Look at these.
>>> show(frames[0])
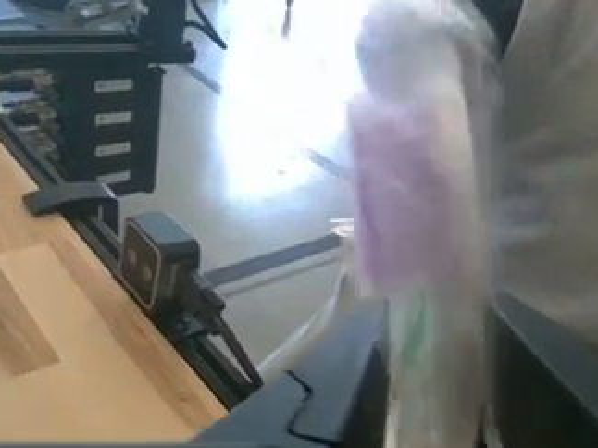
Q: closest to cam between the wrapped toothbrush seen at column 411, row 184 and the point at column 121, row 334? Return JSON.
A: {"estimate": "wrapped toothbrush seen at column 411, row 184"}
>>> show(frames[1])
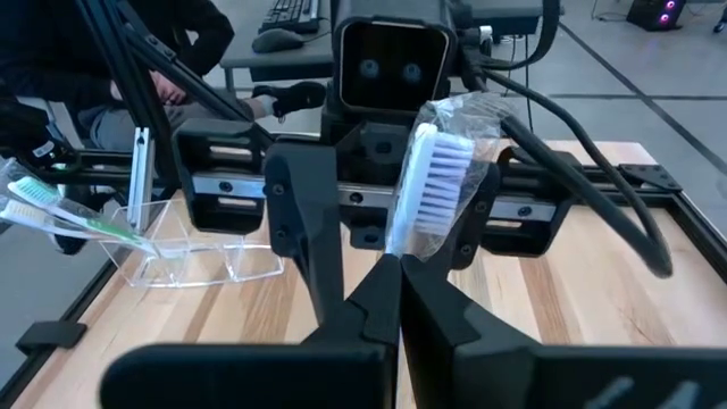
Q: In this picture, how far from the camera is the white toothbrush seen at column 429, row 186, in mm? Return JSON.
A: {"estimate_mm": 111}
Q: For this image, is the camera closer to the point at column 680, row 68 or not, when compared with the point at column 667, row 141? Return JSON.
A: {"estimate": false}
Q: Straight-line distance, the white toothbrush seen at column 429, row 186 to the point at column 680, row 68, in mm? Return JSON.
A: {"estimate_mm": 4198}
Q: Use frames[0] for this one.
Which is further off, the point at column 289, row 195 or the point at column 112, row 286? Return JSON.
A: {"estimate": "point at column 289, row 195"}
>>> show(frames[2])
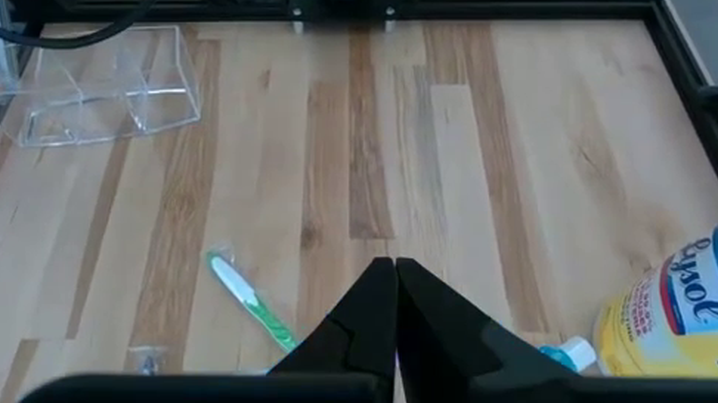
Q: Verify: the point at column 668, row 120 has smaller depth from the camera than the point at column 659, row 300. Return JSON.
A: {"estimate": false}
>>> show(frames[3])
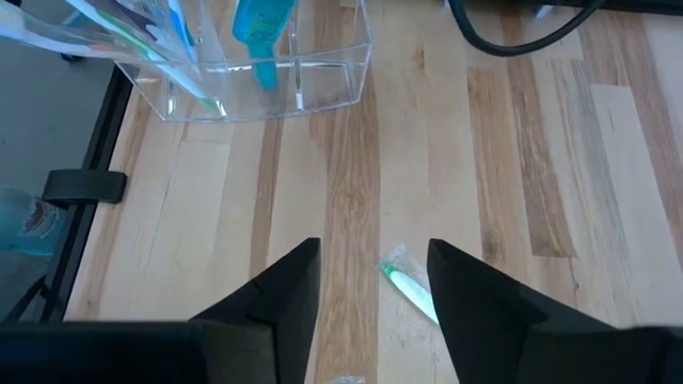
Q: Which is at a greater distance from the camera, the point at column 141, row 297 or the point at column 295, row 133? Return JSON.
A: {"estimate": "point at column 295, row 133"}
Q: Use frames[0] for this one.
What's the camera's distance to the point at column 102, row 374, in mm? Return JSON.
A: {"estimate_mm": 341}
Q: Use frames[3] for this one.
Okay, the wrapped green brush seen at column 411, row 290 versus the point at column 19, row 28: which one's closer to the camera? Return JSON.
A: {"estimate": "point at column 19, row 28"}
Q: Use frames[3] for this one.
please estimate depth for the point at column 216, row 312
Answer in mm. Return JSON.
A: {"estimate_mm": 62}
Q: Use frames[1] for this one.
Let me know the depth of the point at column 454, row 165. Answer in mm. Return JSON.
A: {"estimate_mm": 109}
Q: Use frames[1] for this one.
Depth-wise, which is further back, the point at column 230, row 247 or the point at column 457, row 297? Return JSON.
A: {"estimate": "point at column 230, row 247"}
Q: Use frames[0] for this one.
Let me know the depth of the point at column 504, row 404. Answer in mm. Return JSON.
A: {"estimate_mm": 90}
